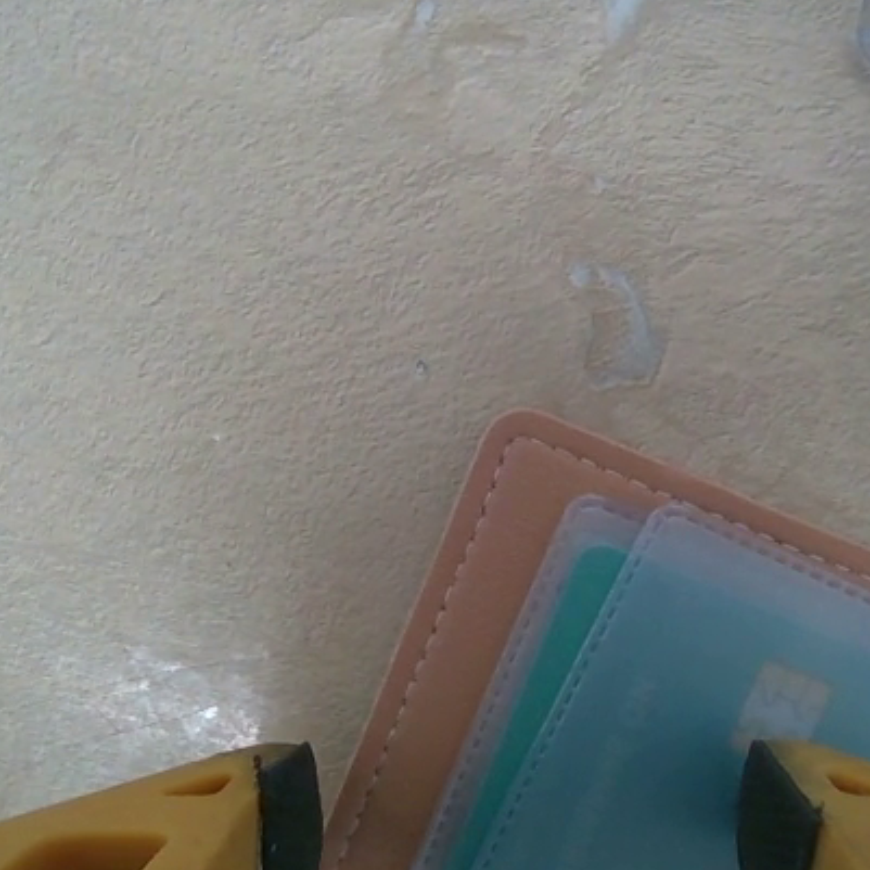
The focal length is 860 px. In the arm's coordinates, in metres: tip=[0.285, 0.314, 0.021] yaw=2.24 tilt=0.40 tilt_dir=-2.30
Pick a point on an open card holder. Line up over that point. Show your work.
Open card holder: pixel (454, 654)
Going straight down, the gripper lands at: (534, 759)
Gap right in the picture ≈ -0.010 m
Gap up in the picture ≈ 0.012 m
Picture right, in the arm's axes = (cos(yaw), sin(yaw)) = (cos(2.24), sin(2.24)) = (-0.620, 0.784)
Picture up, in the arm's axes = (-sin(yaw), cos(yaw)) = (-0.784, -0.620)
Move = gap right × picture right + gap up × picture up = -0.010 × (-0.620, 0.784) + 0.012 × (-0.784, -0.620) = (-0.003, -0.015) m
Target = tip + move = (0.285, 0.314) + (-0.003, -0.015) = (0.282, 0.299) m
Length of the move = √((-0.003)² + (-0.015)²) = 0.015 m
Already lined up (within 0.02 m)? 0.015 < 0.02, so yes
